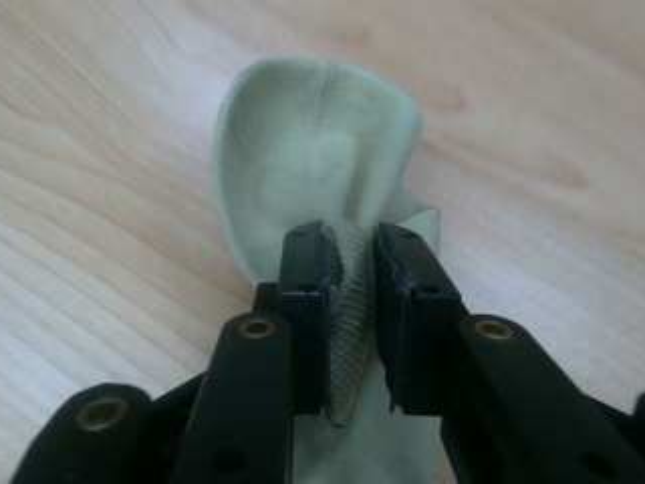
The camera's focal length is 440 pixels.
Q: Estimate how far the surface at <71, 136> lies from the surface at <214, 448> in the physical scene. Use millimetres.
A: 127 millimetres.
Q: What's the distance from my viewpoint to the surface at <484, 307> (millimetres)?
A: 141 millimetres.
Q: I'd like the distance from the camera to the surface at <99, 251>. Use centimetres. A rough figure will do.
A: 13 centimetres.
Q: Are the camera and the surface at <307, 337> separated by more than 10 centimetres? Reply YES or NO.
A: NO.
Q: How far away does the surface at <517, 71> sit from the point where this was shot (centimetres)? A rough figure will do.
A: 16 centimetres.
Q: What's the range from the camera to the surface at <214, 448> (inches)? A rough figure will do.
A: 2 inches.
